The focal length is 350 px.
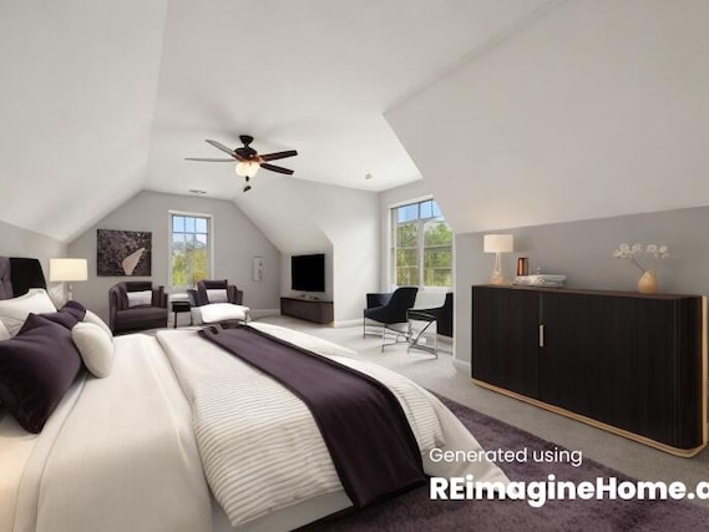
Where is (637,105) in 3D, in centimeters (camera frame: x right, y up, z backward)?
(181, 103, -221)

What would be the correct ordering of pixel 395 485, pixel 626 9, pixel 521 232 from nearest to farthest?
1. pixel 395 485
2. pixel 626 9
3. pixel 521 232

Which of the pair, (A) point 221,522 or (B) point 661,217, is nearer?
(A) point 221,522

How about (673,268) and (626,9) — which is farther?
(673,268)

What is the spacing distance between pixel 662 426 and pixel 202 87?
172 inches

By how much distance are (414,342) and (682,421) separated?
3.15m

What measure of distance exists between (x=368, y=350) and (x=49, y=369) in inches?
153

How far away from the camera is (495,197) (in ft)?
11.3

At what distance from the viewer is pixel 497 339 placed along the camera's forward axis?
3.35 metres

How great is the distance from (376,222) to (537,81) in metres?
4.90

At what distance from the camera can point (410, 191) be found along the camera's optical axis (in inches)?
253

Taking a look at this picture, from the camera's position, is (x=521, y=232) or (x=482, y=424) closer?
(x=482, y=424)

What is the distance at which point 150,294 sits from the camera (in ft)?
21.1

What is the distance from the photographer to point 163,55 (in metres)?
2.65

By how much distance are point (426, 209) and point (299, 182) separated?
7.72 ft

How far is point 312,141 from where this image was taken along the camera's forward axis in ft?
14.5

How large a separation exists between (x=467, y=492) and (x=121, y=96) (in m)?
3.62

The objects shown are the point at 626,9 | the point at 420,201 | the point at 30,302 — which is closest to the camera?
the point at 626,9

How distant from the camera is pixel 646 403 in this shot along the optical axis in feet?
7.66

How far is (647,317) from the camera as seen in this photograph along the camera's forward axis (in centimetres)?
234

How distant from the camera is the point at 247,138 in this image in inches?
164

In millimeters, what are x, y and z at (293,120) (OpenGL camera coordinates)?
(-661, 1586, -3793)

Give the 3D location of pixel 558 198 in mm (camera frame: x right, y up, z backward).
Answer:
(1801, 593, -3057)
